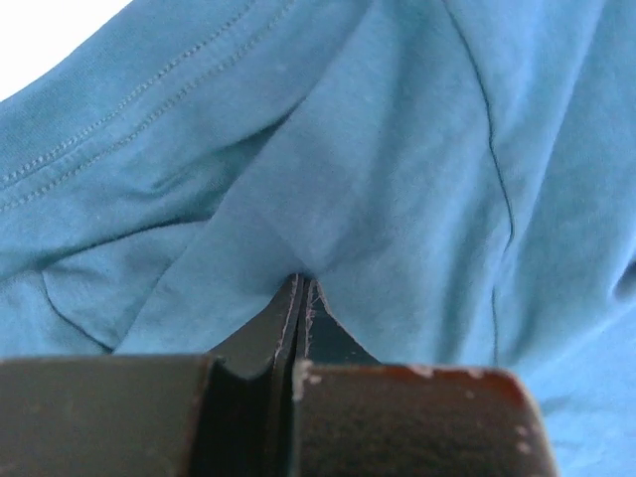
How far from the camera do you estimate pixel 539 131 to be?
0.427 ft

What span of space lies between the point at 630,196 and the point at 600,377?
3.65 inches

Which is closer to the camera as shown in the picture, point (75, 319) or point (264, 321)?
point (264, 321)

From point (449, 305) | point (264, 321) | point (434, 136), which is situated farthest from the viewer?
point (449, 305)

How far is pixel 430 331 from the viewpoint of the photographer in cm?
15.1

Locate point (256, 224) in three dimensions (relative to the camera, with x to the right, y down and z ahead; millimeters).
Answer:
(-20, -6, 131)

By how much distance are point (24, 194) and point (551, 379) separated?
216mm

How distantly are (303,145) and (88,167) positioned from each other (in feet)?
0.21

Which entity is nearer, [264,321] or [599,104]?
[264,321]

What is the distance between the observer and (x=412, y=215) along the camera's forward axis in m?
0.13

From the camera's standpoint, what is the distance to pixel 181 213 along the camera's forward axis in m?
0.13

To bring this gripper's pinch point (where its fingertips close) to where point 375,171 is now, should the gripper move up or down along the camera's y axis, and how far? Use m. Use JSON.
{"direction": "up", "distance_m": 0.041}

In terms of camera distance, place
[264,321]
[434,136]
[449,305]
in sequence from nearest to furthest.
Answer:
[264,321] < [434,136] < [449,305]

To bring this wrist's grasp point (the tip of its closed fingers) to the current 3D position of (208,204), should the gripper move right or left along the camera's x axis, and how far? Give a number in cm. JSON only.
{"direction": "left", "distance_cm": 3.1}

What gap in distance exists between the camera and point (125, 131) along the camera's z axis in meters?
0.12

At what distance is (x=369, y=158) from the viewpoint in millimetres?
128

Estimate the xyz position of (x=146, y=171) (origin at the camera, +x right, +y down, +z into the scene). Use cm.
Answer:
(-5.3, -2.2, 12.1)

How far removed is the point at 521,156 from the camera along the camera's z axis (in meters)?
0.13

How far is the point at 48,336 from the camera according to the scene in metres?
0.14

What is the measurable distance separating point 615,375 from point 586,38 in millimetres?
148

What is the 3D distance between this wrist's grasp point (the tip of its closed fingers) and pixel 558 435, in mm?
151

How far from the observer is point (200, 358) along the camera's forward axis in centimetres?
3.4

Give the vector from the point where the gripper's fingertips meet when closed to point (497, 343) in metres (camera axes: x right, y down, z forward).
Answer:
(0.080, 0.025, 0.012)

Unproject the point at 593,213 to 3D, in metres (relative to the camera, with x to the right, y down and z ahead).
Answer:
(0.100, -0.011, 0.139)

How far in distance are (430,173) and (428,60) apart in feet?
0.11

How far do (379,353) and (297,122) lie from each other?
0.09 metres
